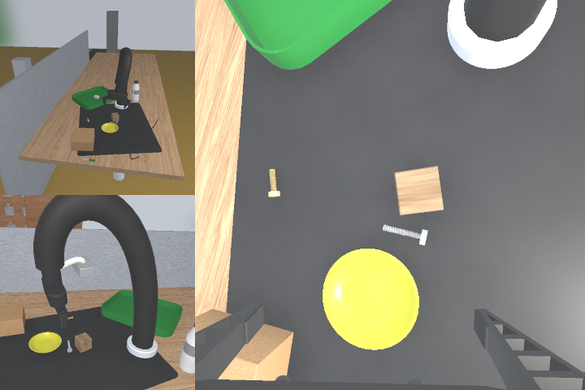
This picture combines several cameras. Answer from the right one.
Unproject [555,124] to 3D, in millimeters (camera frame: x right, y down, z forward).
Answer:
(148, -63, 222)

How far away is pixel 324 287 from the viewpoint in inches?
9.37

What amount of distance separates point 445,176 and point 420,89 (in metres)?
0.091

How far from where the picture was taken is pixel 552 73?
0.224 m

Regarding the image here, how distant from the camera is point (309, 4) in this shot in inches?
10.54

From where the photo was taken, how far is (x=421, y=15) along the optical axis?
9.76 inches

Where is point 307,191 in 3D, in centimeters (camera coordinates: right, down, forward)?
(-8.9, -0.4, 26.4)

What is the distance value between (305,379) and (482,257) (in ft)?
0.728

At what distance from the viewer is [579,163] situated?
0.218 metres

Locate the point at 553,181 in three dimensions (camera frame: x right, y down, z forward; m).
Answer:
(0.146, -0.012, 0.221)

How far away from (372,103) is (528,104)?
0.148 metres

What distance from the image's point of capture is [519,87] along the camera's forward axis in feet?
0.751

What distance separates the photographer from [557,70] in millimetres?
223

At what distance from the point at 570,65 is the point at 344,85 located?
0.698 feet

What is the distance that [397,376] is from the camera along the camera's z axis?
0.786ft

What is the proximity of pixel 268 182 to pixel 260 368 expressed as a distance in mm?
177

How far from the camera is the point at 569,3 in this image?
0.224m
